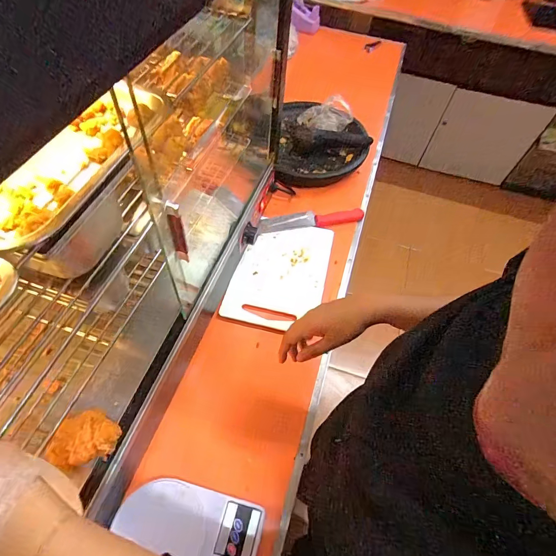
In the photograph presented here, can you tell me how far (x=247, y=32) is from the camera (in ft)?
1.987

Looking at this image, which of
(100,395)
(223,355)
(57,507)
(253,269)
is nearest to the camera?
(57,507)

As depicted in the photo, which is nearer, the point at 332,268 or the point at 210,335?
the point at 210,335

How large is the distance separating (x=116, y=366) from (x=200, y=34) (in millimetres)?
624

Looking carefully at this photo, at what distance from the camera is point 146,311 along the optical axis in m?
0.645

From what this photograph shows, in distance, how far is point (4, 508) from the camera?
0.254 meters

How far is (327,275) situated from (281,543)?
20.46 inches

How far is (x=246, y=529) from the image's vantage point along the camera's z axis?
524 millimetres

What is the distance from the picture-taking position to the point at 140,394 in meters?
0.548

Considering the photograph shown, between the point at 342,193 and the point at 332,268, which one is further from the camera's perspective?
the point at 342,193

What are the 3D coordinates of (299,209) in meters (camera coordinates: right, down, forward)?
(0.061, -0.197, 0.996)

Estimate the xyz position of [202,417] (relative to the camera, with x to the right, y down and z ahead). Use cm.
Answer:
(-14.1, 26.0, 64.2)

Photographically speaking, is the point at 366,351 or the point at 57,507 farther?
the point at 366,351

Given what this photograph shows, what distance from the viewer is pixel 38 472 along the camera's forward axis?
0.283m

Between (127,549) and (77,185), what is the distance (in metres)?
0.338

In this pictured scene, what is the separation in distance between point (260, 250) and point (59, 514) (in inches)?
24.93

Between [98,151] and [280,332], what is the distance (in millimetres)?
489

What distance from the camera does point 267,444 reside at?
2.035ft

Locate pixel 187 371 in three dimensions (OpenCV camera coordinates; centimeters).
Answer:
(-18.1, 18.7, 69.0)

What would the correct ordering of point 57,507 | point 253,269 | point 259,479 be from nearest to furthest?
point 57,507
point 259,479
point 253,269

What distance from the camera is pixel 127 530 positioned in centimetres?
51.0

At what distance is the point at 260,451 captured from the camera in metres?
0.615

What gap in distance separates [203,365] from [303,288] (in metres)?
0.277
